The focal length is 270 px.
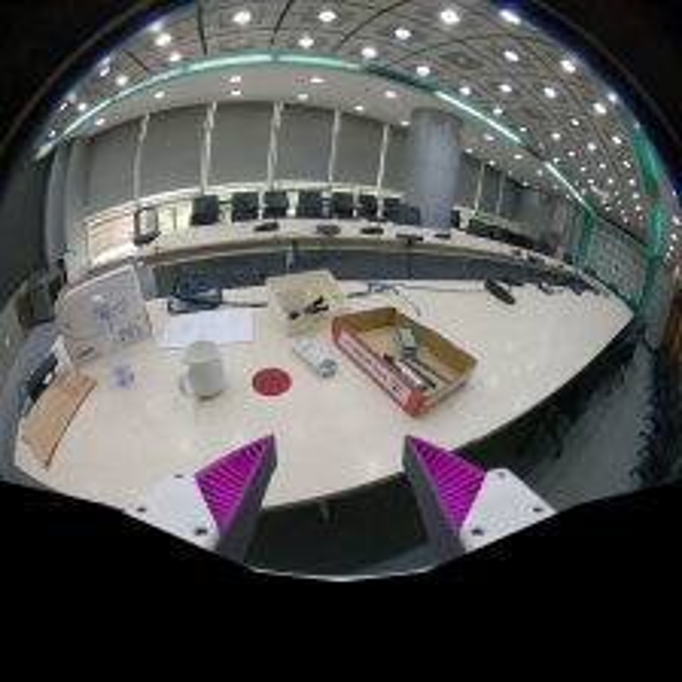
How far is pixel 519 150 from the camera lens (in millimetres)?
3683

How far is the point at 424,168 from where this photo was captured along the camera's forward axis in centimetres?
377.4

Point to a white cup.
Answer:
(205,372)

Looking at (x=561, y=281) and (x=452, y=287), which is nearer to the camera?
(x=452, y=287)

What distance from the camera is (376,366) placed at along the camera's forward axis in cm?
60.9

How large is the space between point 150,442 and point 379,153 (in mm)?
6807

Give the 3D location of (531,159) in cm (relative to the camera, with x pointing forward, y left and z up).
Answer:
(387.3, -453.8, 432.3)

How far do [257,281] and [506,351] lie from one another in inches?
69.94

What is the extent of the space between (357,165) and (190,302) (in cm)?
590.0

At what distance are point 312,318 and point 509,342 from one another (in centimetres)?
73.0

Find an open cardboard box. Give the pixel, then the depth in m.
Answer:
(403,354), 0.717 m

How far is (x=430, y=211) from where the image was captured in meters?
4.156

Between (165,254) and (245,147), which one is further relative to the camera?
(245,147)

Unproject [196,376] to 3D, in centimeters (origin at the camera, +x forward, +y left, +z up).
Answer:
(47.2, 29.3, -7.3)

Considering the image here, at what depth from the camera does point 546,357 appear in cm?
80.4

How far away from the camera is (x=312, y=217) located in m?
4.880

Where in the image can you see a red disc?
(272, 385)

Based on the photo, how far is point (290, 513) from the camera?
1.129 m

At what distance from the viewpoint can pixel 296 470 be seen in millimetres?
409

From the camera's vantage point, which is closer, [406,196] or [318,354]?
[318,354]
